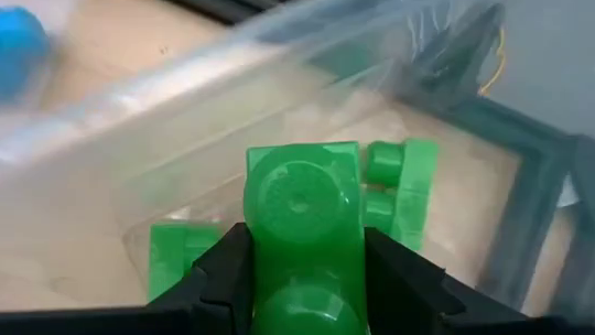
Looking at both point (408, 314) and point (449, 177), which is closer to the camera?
point (408, 314)

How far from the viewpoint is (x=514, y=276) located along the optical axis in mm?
236

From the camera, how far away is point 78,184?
0.226 m

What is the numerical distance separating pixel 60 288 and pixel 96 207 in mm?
57

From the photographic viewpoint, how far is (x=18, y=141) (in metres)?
0.223

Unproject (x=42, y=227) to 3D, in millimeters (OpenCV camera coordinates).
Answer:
(-167, 39, 221)

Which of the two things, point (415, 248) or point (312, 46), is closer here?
point (415, 248)

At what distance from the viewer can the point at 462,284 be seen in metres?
0.067

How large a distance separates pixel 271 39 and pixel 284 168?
0.177 m

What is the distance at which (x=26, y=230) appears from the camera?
220 mm

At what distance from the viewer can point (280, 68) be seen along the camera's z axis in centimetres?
24.6

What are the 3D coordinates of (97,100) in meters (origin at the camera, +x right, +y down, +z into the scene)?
(-0.134, -0.045, 0.231)

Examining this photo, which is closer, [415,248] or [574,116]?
[415,248]

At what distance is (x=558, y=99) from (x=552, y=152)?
46mm

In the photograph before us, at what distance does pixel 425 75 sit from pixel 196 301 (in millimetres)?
237

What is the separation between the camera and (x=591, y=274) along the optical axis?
0.793 feet

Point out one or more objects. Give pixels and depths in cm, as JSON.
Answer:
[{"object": "green block", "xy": [301, 236], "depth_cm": 8.4}]

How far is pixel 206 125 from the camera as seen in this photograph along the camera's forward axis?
0.238 meters
